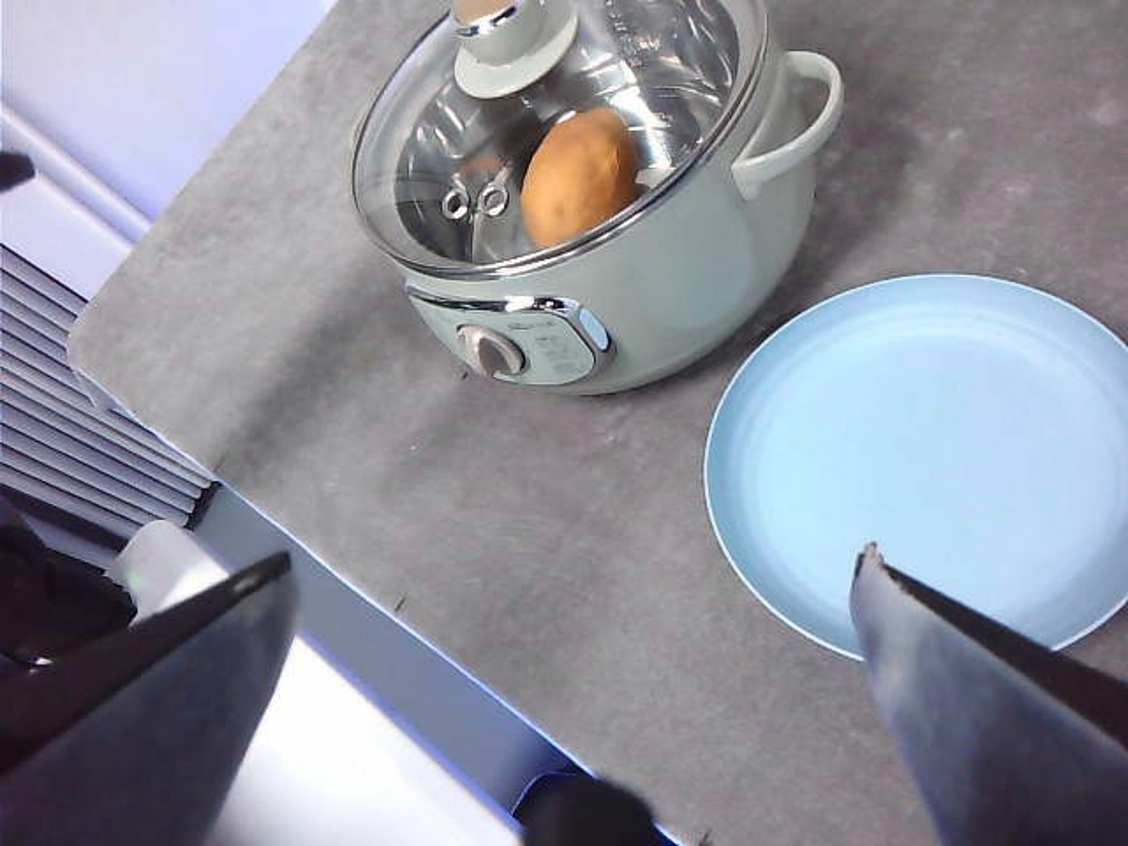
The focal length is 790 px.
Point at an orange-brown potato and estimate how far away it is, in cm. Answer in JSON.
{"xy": [578, 173], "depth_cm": 43.6}
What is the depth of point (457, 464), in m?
0.509
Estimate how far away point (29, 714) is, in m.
0.079
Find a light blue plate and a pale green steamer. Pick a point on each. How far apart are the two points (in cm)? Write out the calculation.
Light blue plate: at (926, 450), depth ≈ 38.7 cm
Pale green steamer: at (670, 263), depth ≈ 38.2 cm
Offset across the image ≈ 15.4 cm
Depth offset = 38.7 - 38.2 = 0.5 cm
Straight-line distance = sqrt(offset across the image^2 + depth offset^2) = sqrt(15.4^2 + 0.5^2) = 15.4 cm
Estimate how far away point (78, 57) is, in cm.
121.5
